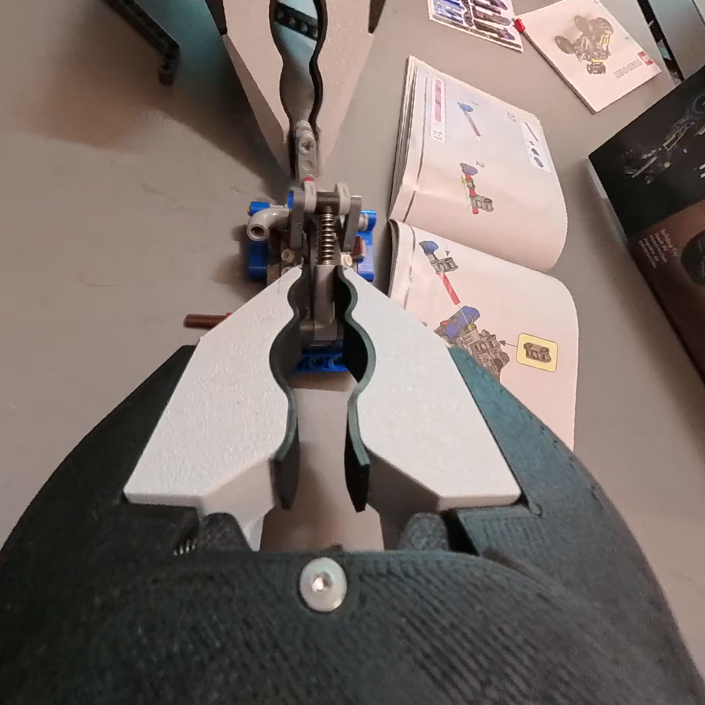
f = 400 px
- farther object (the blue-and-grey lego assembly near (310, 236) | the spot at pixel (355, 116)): the spot at pixel (355, 116)
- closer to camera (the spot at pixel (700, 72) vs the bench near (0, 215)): the bench near (0, 215)
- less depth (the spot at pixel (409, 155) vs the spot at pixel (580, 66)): the spot at pixel (409, 155)
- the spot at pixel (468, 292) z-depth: 20cm
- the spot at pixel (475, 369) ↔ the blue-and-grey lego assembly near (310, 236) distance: 9cm
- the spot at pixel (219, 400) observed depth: 8cm
